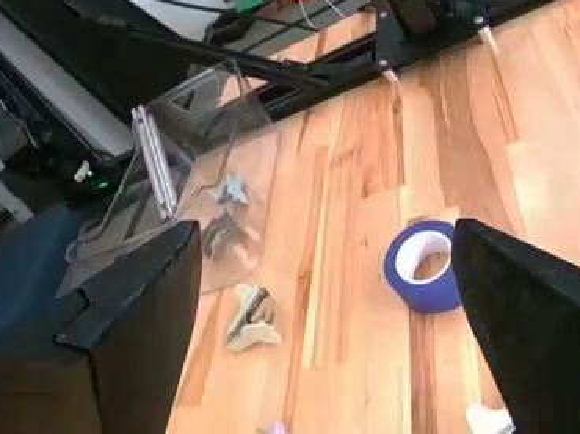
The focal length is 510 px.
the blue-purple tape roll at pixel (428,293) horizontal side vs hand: right
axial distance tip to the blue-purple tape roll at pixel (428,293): 186 mm
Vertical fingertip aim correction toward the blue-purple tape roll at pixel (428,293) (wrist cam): down
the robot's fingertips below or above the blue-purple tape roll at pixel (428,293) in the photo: above
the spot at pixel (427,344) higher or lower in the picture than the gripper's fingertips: lower
